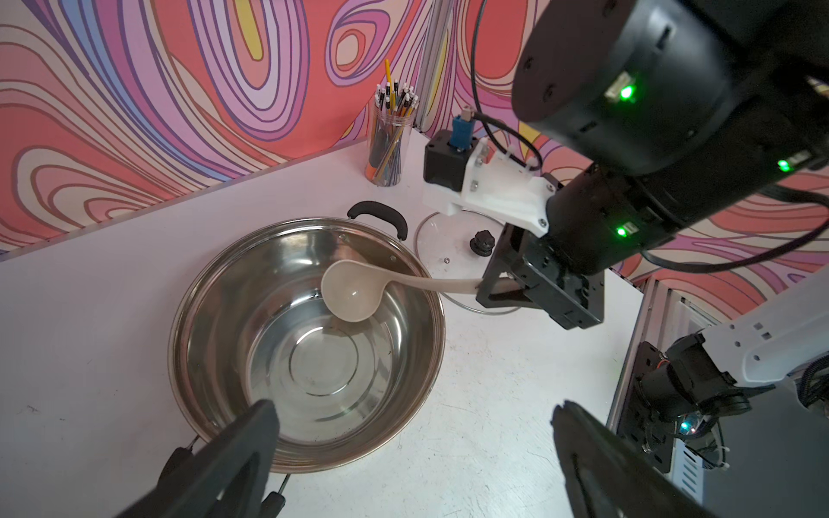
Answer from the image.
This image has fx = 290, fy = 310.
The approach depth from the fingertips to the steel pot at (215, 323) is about 17.6 centimetres.
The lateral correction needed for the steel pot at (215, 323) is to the left.
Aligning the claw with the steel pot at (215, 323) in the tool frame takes 20.8 centimetres to the left and 10.7 centimetres down.
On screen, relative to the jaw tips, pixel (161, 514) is lower.
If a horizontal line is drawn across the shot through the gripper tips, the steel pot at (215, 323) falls above it.
